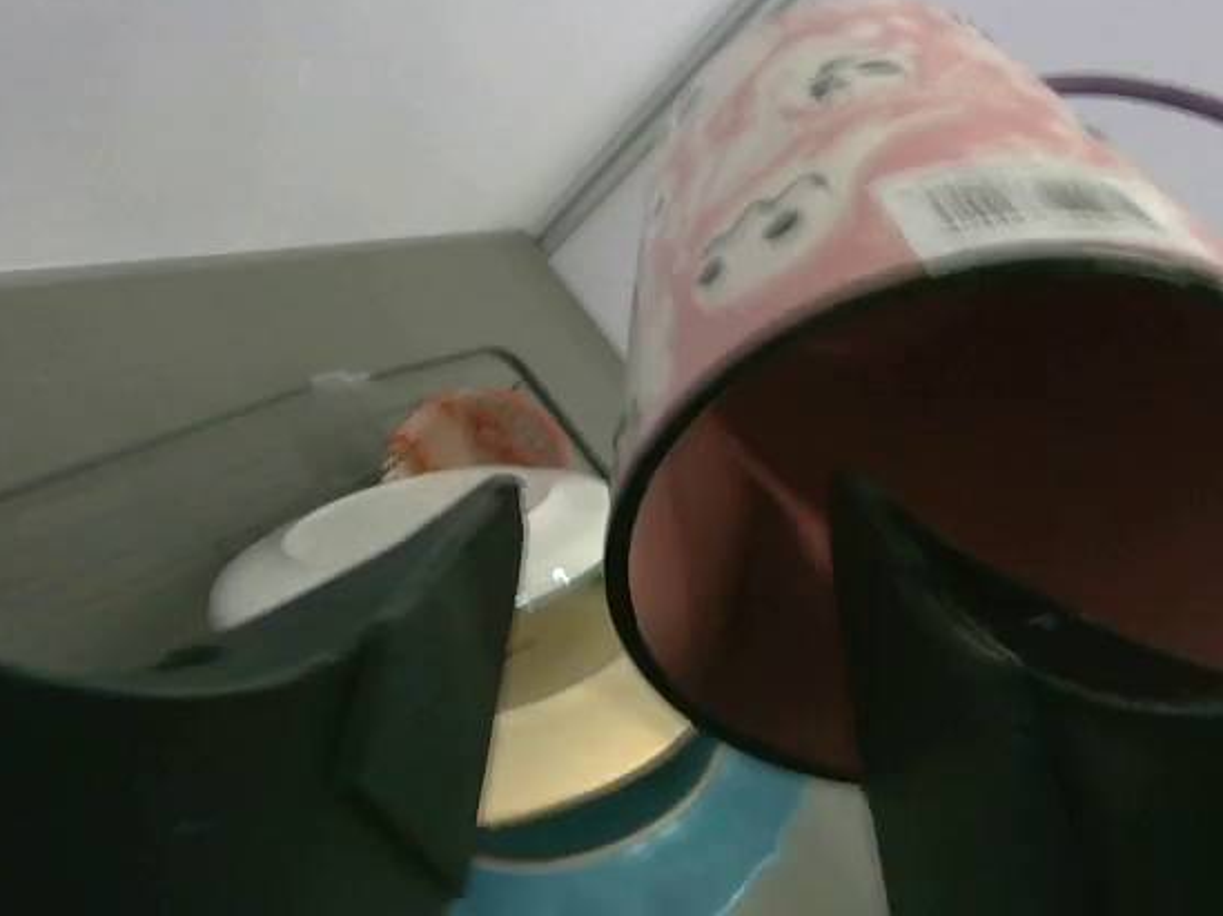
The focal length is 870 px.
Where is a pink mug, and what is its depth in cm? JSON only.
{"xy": [910, 281], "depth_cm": 8.7}
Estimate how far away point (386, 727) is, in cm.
8.2
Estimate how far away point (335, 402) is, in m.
0.601
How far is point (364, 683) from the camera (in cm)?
7.6
